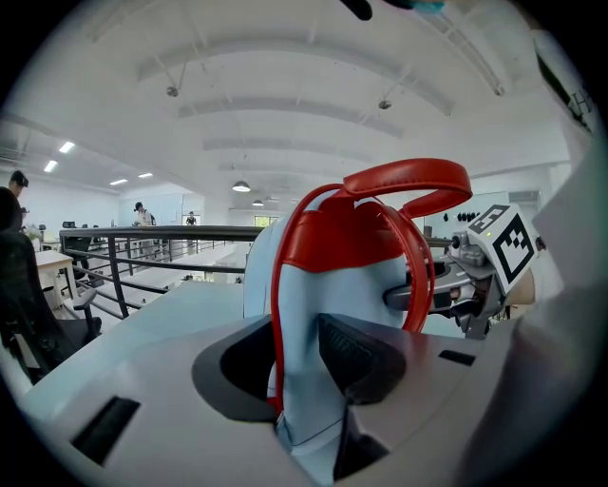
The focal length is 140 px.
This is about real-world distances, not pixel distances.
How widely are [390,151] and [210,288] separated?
5.70 meters

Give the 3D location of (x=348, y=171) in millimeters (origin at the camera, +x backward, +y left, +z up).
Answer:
(-5525, -1906, 3059)

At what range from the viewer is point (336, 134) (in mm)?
3523

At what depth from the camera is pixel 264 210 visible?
741.9 centimetres

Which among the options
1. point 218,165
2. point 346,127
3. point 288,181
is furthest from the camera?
point 288,181

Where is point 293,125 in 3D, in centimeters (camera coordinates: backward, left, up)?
(-323.6, 26.7, 323.7)

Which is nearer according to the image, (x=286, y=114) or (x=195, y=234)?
(x=195, y=234)

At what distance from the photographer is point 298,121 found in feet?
10.16

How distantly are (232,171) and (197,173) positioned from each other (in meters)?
1.79

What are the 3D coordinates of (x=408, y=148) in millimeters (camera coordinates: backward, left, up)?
(-3458, -3339, 3034)

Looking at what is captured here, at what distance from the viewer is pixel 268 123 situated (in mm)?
3142

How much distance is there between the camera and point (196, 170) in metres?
3.87

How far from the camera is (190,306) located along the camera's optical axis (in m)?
0.44

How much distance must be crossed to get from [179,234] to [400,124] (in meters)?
4.83

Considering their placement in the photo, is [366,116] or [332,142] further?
[332,142]

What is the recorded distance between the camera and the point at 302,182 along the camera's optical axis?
657.6 cm

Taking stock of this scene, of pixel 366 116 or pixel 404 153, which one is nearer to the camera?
pixel 366 116

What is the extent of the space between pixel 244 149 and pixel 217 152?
1.06m

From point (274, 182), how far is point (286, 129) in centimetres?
322.7

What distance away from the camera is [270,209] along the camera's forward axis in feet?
24.35

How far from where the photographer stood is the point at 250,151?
437.3 centimetres

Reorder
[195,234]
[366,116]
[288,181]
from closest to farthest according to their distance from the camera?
[195,234] < [366,116] < [288,181]

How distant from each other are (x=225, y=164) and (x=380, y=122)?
5.59 meters
